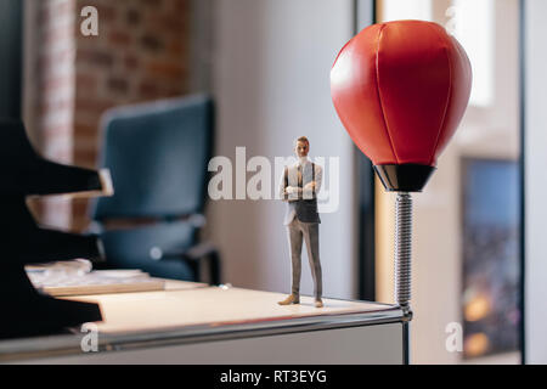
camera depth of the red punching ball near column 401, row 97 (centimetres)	87.8
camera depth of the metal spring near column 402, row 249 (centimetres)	94.4
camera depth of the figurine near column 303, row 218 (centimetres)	89.4
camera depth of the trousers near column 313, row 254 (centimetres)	90.6
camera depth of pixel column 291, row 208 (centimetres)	89.9
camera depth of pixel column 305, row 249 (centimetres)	91.0
